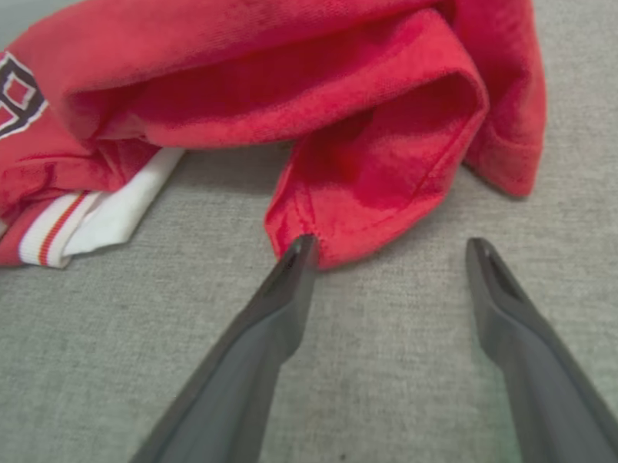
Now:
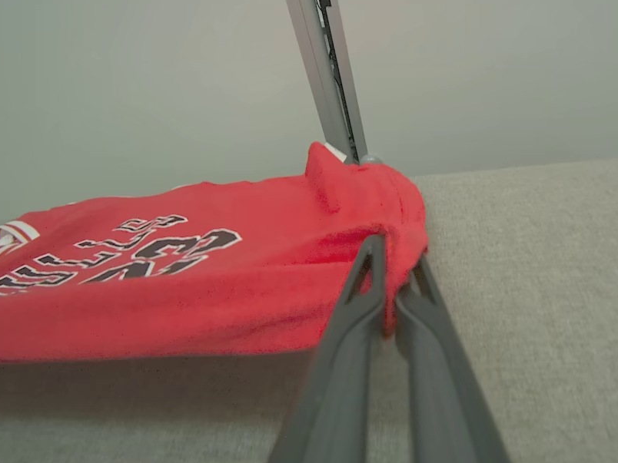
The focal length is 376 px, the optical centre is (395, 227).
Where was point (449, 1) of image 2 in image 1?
out of view
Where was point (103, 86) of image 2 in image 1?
out of view
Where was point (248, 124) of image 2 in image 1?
out of view
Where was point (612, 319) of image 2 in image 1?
out of view
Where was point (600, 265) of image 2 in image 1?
out of view
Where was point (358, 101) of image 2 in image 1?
out of view
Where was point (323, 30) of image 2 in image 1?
out of view
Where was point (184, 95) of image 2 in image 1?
out of view
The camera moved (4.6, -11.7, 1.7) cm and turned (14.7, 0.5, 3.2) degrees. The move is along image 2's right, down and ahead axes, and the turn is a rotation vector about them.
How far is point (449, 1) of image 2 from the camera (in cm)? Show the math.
Match in image 1: out of view, so can't triangulate
Depth by eye ≈ 48.7 cm
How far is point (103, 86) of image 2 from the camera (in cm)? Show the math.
Match in image 1: out of view, so can't triangulate
Depth by eye ≈ 58.1 cm
